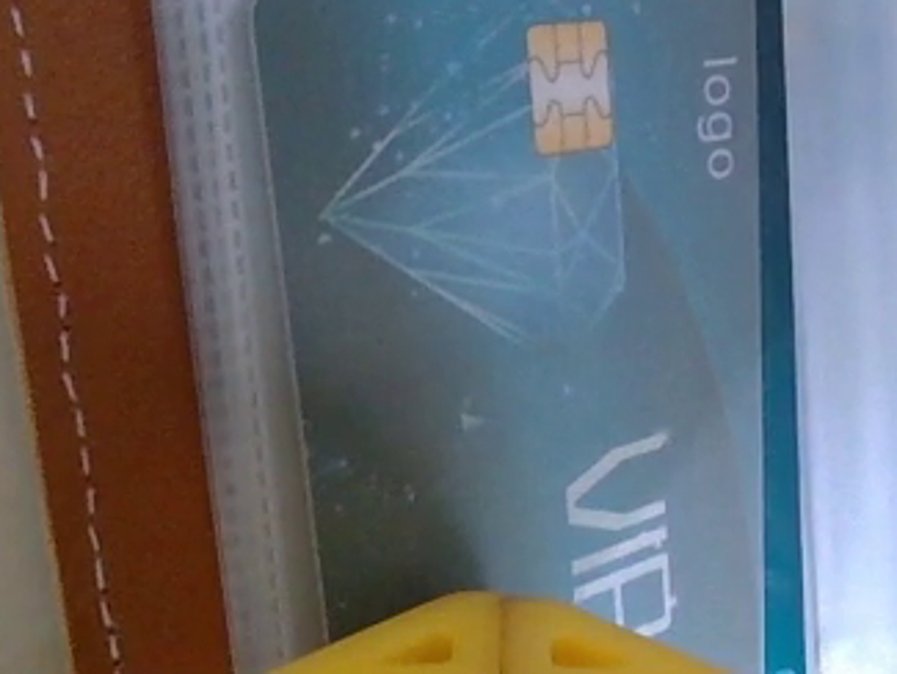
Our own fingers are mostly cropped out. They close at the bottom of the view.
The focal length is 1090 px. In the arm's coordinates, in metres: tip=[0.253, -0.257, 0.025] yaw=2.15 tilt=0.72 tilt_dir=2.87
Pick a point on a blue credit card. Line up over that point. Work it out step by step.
Blue credit card: at (511, 277)
Going straight down, the gripper lands at: (432, 614)
Error right in the picture ~ 0.002 m
Error up in the picture ~ 0.032 m
Picture right, in the arm's axes = (cos(yaw), sin(yaw)) = (cos(2.15), sin(2.15)) = (-0.547, 0.837)
Picture up, in the arm's axes = (-sin(yaw), cos(yaw)) = (-0.837, -0.547)
Move = error right * picture right + error up * picture up = 0.002 * (-0.547, 0.837) + 0.032 * (-0.837, -0.547) = (-0.028, -0.016) m
New position = tip + move = (0.253, -0.257) + (-0.028, -0.016) = (0.225, -0.273) m
Distance to move = sqrt((-0.028)**2 + (-0.016)**2) = 0.032 m
Lined up before moving (within 0.02 m)? 0.032 >= 0.02, so no
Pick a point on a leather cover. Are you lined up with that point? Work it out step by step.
Leather cover: at (84, 277)
Going straight down, the gripper lands at: (432, 614)
Error right in the picture ~ -0.031 m
Error up in the picture ~ 0.032 m
Picture right, in the arm's axes = (cos(yaw), sin(yaw)) = (cos(2.15), sin(2.15)) = (-0.547, 0.837)
Picture up, in the arm's axes = (-sin(yaw), cos(yaw)) = (-0.837, -0.547)
Move = error right * picture right + error up * picture up = -0.031 * (-0.547, 0.837) + 0.032 * (-0.837, -0.547) = (-0.010, -0.043) m
New position = tip + move = (0.253, -0.257) + (-0.010, -0.043) = (0.243, -0.300) m
Distance to move = sqrt((-0.010)**2 + (-0.043)**2) = 0.044 m
Lined up (within 0.02 m)? 0.044 >= 0.02, so no
